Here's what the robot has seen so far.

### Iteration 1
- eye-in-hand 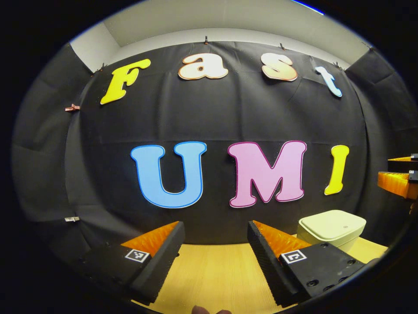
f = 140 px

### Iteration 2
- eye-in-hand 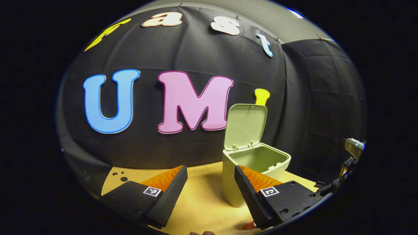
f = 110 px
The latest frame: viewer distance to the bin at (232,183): 0.29 m.
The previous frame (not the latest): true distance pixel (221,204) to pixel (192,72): 0.67 m.
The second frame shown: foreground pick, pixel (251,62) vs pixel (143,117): Pixel (143,117).
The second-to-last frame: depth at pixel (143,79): 0.53 m.
